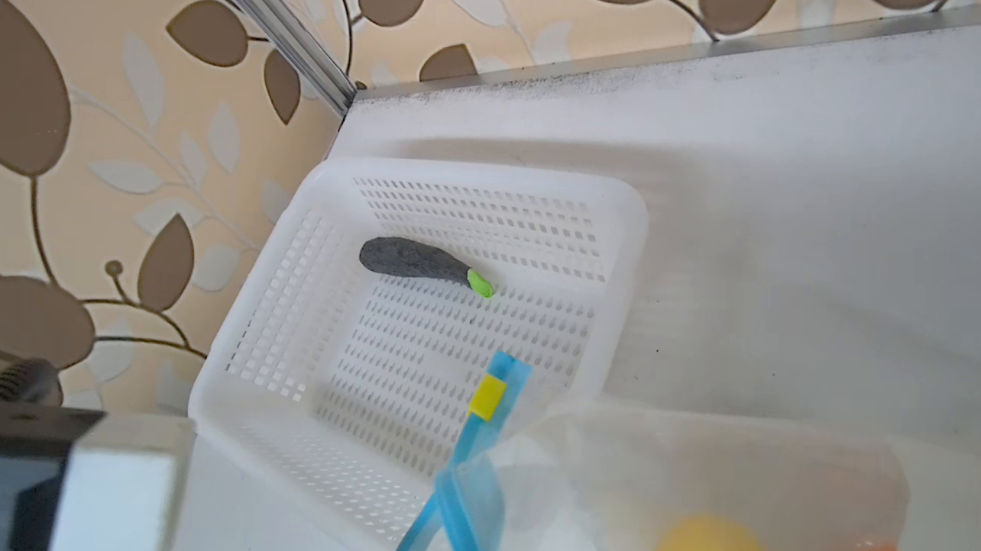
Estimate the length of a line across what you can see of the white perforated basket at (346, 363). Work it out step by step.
Physical size: about 26.7 cm
Edges: (322, 525), (511, 168)
Size in pixels = sqrt((511 - 322)^2 + (525 - 168)^2) = 404 px
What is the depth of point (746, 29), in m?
0.473
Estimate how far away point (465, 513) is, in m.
0.096
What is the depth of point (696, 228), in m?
0.410
